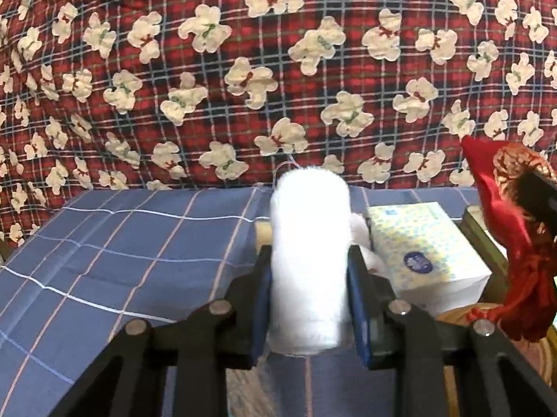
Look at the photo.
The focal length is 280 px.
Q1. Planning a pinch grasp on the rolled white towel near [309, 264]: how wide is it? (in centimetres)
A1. 2.8 cm.

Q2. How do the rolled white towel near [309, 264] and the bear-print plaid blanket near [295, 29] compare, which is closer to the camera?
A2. The rolled white towel.

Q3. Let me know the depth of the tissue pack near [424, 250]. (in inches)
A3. 9.1 in.

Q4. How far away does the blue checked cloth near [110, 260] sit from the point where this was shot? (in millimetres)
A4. 273 mm.

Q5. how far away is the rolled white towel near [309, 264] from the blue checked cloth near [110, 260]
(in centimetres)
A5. 30.6 cm.

